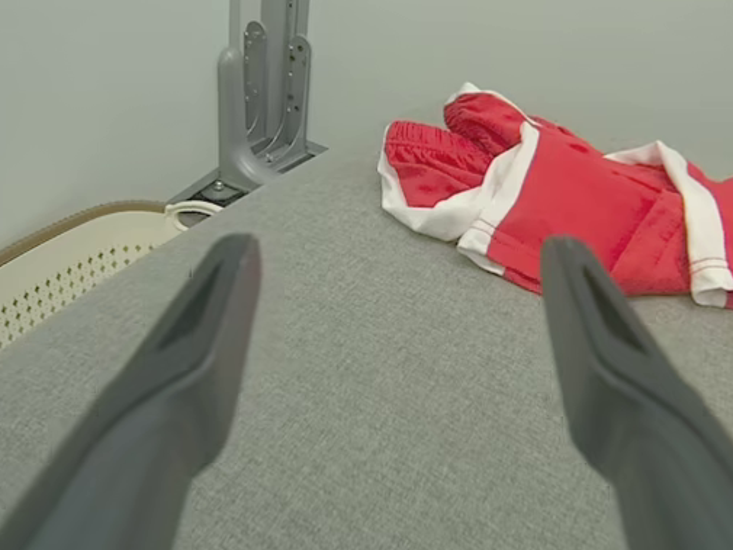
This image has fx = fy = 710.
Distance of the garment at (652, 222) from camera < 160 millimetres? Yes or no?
No.
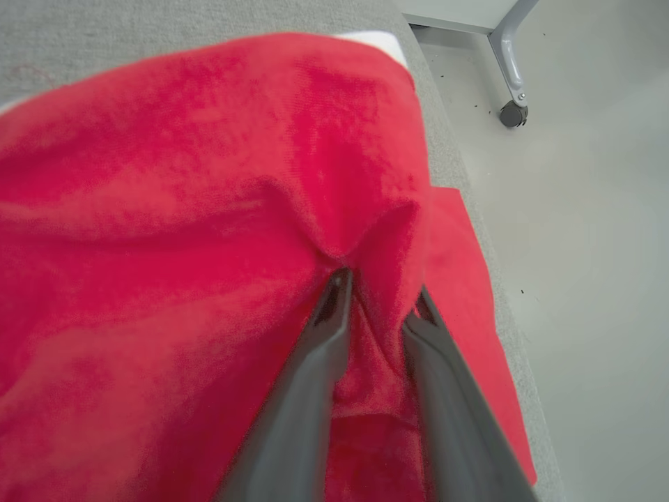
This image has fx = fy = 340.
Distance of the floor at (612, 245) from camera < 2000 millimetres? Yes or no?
Yes.
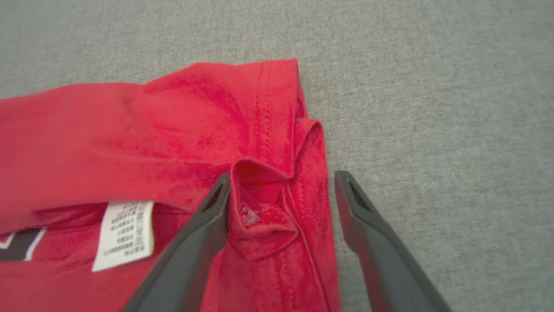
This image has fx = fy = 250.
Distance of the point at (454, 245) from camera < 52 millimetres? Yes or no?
No.
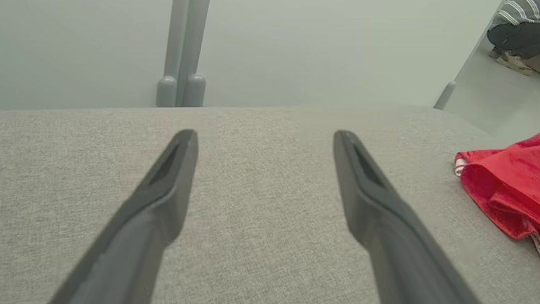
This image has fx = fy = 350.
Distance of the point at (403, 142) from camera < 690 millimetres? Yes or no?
Yes.
